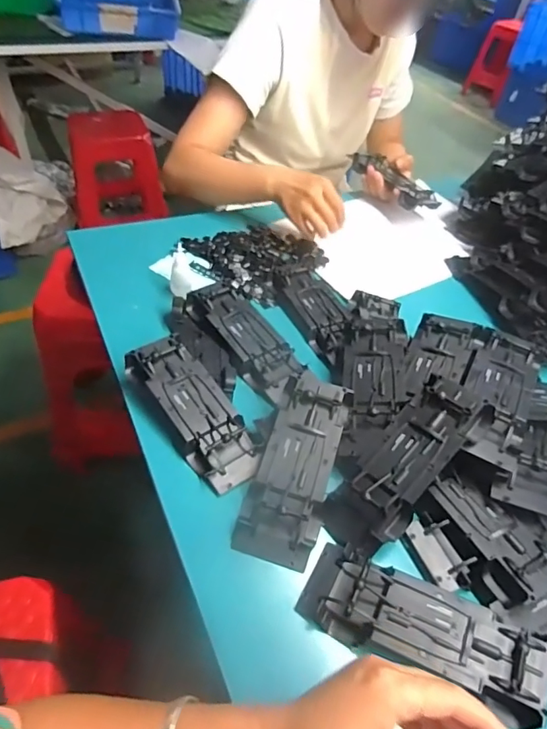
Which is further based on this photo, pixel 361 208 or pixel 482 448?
pixel 361 208

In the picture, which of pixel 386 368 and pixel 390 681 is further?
pixel 386 368

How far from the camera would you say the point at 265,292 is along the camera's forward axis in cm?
71.9

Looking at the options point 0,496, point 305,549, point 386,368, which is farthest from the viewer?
point 0,496

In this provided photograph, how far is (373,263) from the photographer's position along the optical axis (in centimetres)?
81.2

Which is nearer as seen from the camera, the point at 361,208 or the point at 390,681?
the point at 390,681

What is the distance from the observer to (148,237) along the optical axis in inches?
30.61

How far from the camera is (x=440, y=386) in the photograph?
1.623 ft

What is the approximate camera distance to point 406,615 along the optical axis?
38.8cm

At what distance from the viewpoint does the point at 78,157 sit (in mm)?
1710

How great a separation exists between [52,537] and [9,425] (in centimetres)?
36.6

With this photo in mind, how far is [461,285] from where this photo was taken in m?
0.797

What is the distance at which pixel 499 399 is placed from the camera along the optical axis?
513 millimetres

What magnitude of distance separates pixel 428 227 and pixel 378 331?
0.394m

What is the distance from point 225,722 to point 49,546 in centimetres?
107.8

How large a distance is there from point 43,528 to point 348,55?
124.1 cm

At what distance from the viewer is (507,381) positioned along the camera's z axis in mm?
532

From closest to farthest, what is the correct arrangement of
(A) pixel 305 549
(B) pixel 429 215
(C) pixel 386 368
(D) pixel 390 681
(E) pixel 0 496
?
(D) pixel 390 681, (A) pixel 305 549, (C) pixel 386 368, (B) pixel 429 215, (E) pixel 0 496

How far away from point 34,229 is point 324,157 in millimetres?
1233

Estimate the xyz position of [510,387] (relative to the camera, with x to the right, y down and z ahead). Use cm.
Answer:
(25.5, 2.7, 52.6)

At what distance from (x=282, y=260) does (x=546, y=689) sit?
0.622 meters

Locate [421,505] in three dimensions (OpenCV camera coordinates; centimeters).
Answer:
(14.8, 14.2, 47.5)

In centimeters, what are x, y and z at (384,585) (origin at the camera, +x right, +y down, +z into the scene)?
(9.7, 19.5, 40.9)
